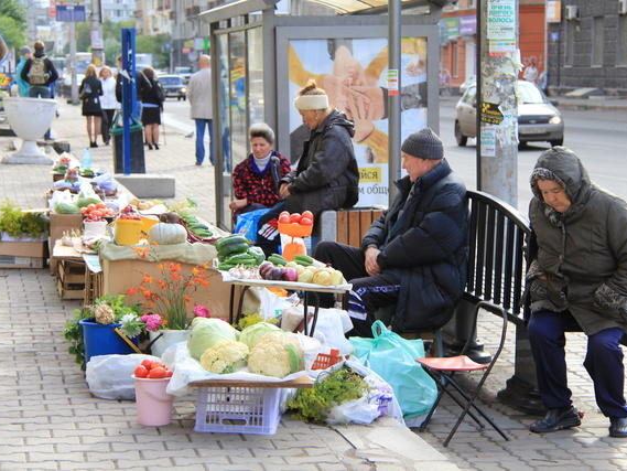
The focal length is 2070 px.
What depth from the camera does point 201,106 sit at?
122 ft

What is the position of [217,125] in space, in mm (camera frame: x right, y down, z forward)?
(-1019, -1171, 21983)

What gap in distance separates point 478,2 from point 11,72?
52.3 metres

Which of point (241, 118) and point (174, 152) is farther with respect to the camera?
point (174, 152)

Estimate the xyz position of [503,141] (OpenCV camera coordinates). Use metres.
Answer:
(1.31, -0.65, 14.26)

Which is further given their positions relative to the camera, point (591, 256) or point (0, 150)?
point (0, 150)

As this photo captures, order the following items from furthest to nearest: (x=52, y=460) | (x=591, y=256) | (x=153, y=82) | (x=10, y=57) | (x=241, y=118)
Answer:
(x=10, y=57) → (x=153, y=82) → (x=241, y=118) → (x=591, y=256) → (x=52, y=460)

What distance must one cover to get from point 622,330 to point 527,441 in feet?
2.44

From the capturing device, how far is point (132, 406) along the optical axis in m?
10.3

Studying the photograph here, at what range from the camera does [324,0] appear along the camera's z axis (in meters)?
20.4

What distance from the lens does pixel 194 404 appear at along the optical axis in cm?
1037

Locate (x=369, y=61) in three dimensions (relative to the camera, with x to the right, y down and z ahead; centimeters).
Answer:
(49, -151, 1799)

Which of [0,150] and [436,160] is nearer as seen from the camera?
[436,160]

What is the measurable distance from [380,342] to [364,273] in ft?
6.62

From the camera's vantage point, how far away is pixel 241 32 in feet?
64.0

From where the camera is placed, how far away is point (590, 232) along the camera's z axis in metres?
10.5

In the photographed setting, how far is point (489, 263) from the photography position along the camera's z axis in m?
12.3

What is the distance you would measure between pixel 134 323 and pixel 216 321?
0.81 metres

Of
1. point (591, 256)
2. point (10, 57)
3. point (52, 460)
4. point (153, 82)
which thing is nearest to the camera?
point (52, 460)

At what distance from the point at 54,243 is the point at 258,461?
922cm

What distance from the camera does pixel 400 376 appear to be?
10956mm

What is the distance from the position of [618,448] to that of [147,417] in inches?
92.5

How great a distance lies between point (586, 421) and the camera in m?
11.1
